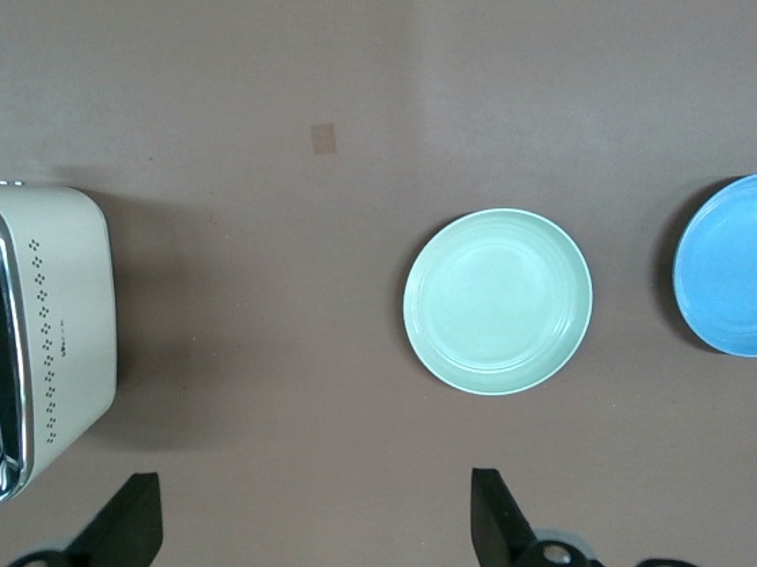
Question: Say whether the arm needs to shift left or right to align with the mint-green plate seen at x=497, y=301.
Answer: right

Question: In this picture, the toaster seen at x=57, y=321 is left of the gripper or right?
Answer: left

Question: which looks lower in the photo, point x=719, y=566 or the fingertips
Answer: point x=719, y=566

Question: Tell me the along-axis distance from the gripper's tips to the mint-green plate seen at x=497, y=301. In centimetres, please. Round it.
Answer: 40 centimetres

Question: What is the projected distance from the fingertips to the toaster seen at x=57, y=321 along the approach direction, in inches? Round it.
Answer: 10 inches

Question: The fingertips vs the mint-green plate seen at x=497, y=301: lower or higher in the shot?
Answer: lower

